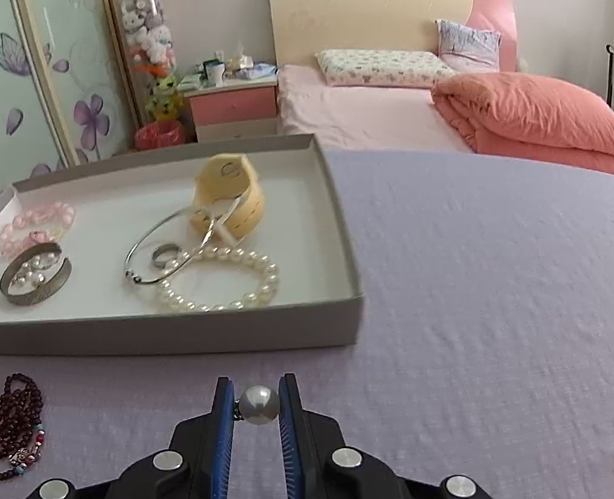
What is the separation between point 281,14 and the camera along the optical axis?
5.715 feet

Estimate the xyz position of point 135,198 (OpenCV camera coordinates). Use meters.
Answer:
(-0.153, -0.050, 0.311)

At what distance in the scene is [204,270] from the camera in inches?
9.12

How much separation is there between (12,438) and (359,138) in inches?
45.98

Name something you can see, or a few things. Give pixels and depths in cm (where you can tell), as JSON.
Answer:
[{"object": "purple-covered table", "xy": [530, 355], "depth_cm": 18.0}, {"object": "grey tray", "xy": [137, 335], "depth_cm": 16.9}, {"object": "pink bed", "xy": [379, 113], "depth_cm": 132.9}, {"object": "silver cuff", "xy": [37, 280], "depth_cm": 21.9}, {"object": "pearl earring", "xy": [259, 404], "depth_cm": 11.3}, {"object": "ring", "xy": [167, 255]}]

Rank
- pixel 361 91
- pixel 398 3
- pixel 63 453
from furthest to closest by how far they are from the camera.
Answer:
pixel 398 3
pixel 361 91
pixel 63 453

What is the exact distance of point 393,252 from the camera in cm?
24.9

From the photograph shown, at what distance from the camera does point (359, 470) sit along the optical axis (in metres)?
0.066

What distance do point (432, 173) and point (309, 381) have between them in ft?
0.812

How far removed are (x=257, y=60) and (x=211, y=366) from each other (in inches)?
83.36

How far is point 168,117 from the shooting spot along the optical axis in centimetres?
190.4

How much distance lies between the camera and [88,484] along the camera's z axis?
124 mm

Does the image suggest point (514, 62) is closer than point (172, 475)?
No

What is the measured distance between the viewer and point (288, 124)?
4.319 ft

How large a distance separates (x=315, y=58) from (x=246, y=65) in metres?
0.384

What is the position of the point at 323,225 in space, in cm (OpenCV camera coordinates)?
(1.1, -1.7, 26.3)

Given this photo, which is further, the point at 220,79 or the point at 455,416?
the point at 220,79

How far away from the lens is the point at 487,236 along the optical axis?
0.265 metres
